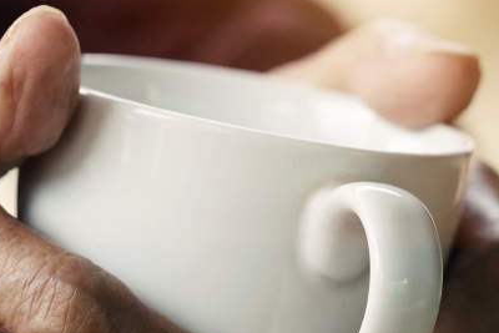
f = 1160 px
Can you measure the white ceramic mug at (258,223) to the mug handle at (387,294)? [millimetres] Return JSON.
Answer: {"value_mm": 30}
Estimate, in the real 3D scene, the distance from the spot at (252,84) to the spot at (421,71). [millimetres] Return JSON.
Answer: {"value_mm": 46}
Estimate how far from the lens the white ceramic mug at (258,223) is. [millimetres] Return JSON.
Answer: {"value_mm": 240}
